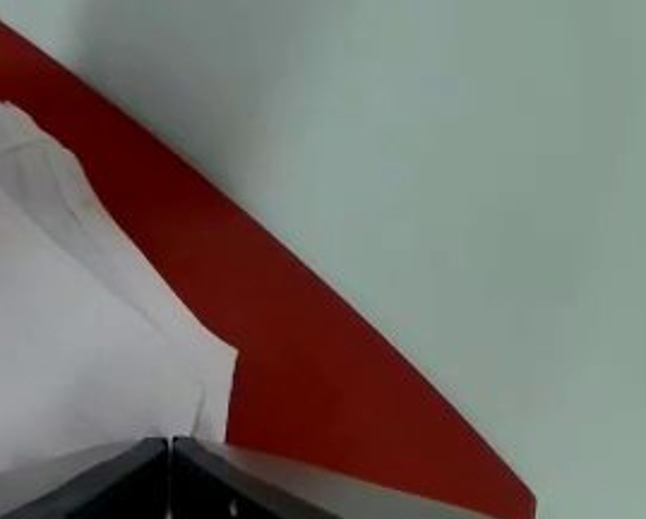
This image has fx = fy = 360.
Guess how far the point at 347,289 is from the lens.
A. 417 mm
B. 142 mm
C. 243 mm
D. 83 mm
C. 243 mm
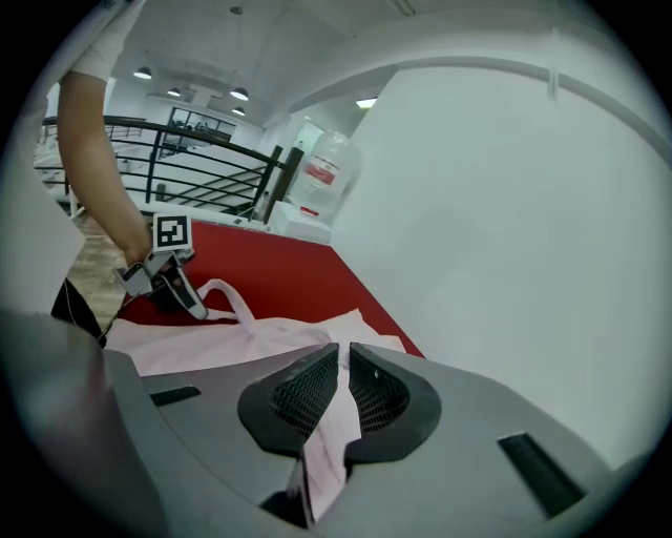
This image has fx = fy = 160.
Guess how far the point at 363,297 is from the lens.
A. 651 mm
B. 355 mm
A. 651 mm
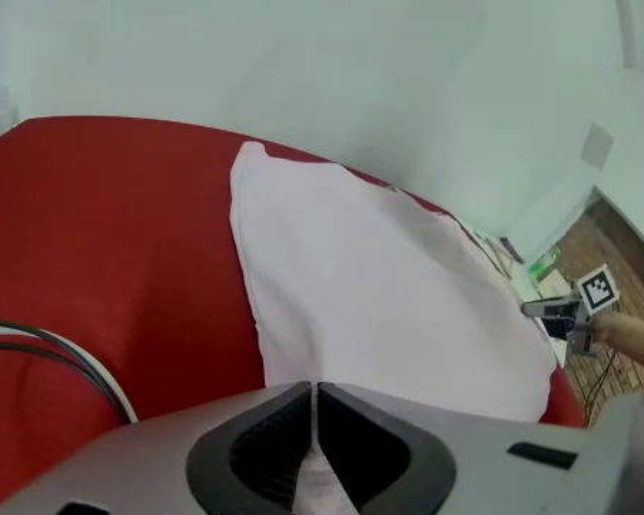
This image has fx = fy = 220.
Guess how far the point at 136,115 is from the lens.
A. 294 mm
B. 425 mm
A. 294 mm
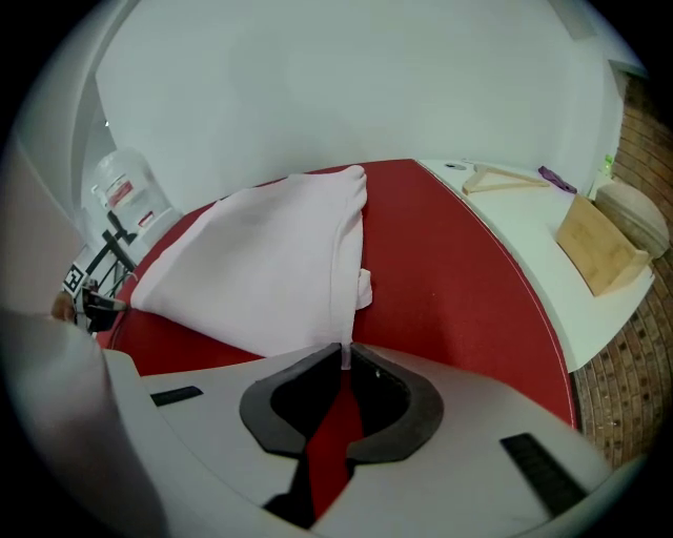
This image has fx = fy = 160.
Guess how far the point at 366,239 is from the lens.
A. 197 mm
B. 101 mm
A. 197 mm
